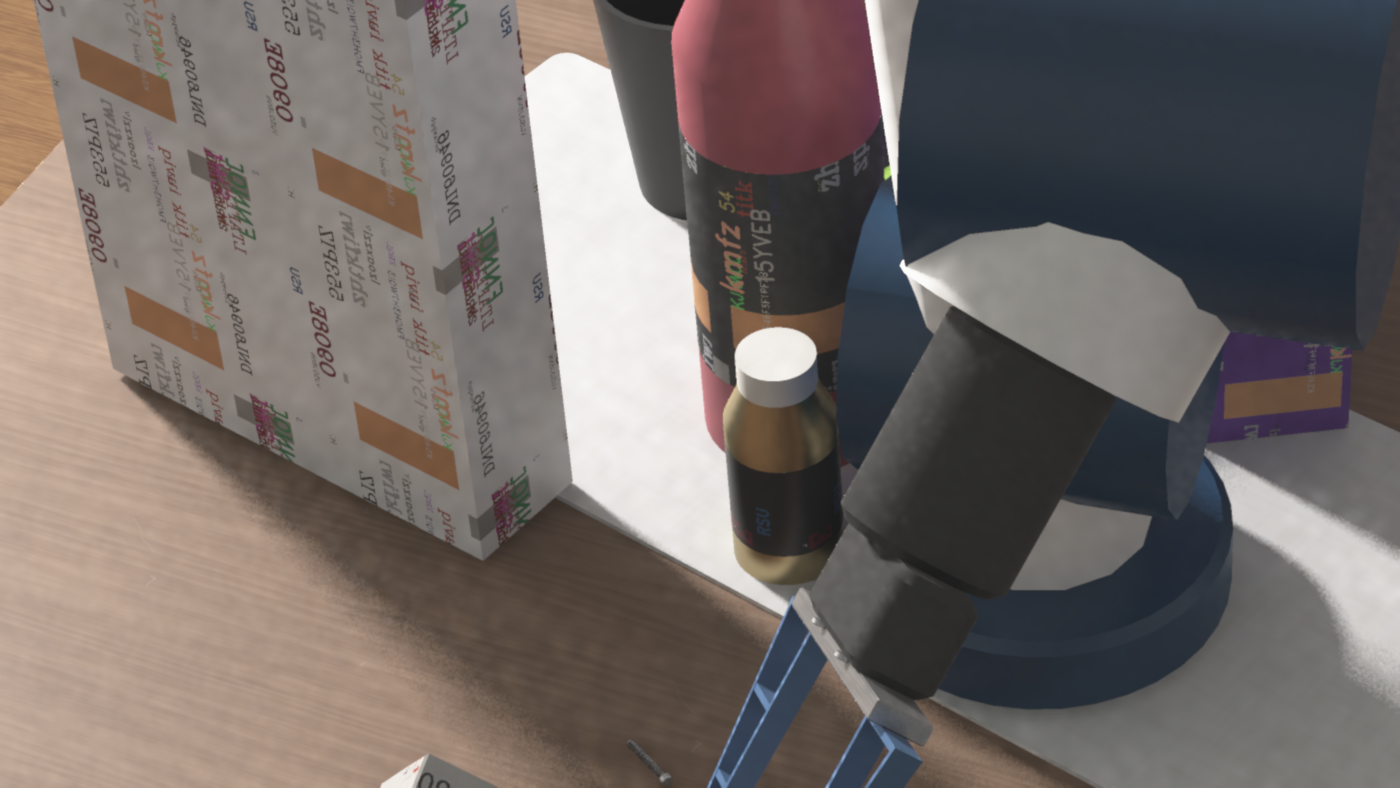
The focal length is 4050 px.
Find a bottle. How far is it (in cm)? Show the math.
Pixel: (782, 460)
Endpoints: (726, 460), (839, 452)
Span in the image = sqrt((839 - 726)**2 + (460 - 452)**2) = 113 px
Actual span ~ 4.2 cm
Distance from the camera = focal length * actual span / span in the image = 4050 * 4.2 / 113 = 150.5 cm
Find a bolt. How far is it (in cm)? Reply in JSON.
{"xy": [651, 764], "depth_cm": 147.0}
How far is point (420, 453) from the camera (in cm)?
154.1
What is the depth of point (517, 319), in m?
1.512
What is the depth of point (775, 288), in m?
1.519
